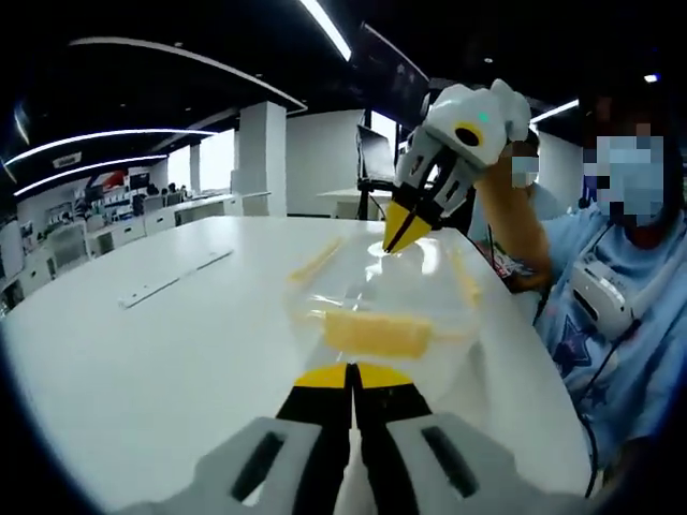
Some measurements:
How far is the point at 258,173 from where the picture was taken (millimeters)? approximately 3842 mm
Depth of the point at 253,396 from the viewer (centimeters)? approximately 13.8 cm
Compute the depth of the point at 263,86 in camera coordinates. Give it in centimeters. approximately 274.8 cm
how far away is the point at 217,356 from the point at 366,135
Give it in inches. approximately 37.2 in
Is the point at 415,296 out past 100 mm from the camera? yes
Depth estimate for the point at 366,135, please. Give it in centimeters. approximately 87.1 cm
